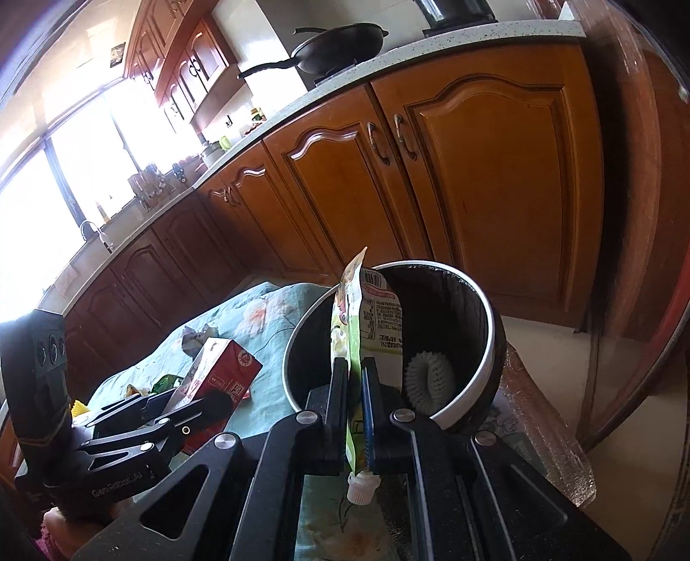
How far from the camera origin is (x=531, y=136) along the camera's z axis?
1.180ft

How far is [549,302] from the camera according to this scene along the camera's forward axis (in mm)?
561

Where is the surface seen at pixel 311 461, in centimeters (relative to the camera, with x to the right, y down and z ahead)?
(-1.1, 4.7, 6.5)

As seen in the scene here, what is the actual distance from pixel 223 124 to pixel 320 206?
59.73 inches

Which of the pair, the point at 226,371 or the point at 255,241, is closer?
the point at 226,371

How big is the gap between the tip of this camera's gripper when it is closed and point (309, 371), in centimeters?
14.9

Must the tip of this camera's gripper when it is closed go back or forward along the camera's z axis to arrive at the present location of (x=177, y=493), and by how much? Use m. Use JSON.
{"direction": "back", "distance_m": 0.086}

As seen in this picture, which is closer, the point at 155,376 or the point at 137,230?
the point at 155,376

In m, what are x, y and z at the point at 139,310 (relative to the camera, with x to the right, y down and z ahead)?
(-1.202, 0.084, 1.173)

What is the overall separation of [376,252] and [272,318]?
55.8 cm

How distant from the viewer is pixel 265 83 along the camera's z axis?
0.876 metres

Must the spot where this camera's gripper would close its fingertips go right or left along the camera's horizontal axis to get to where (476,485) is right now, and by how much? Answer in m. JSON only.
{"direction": "right", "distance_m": 0.033}

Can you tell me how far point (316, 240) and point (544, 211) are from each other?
0.775 m

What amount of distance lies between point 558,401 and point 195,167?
2.351 m

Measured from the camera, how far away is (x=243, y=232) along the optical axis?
1.312 metres

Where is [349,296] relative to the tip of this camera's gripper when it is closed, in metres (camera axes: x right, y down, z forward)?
(-0.002, -0.036, 0.011)

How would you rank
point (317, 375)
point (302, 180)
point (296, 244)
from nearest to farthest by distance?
point (317, 375), point (302, 180), point (296, 244)

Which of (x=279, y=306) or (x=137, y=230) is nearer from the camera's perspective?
(x=279, y=306)

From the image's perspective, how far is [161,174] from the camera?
138.0 centimetres

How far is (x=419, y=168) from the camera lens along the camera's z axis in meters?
0.560

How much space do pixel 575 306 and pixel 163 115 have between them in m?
2.664

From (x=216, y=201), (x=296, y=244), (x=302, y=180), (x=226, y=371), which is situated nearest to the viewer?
(x=226, y=371)

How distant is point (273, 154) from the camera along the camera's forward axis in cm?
77.6

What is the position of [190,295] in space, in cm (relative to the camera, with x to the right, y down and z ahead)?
(-96.2, -0.4, 139.9)

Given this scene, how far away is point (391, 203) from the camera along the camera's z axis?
682mm

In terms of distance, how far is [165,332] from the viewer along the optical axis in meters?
1.296

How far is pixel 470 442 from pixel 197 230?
1677mm
